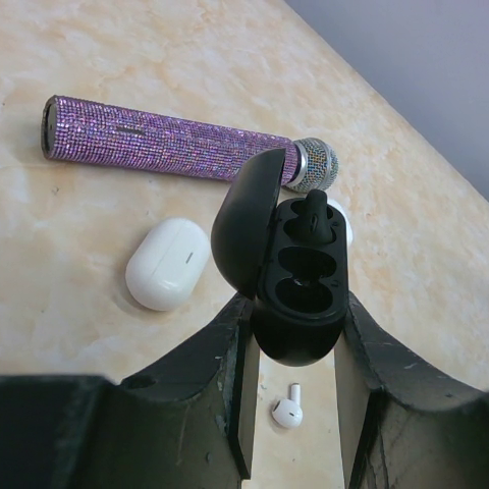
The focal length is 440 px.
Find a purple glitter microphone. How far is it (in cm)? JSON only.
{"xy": [103, 134], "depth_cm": 26.5}
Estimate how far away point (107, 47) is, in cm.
36.3
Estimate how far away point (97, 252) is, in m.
0.256
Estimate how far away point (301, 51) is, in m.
0.610
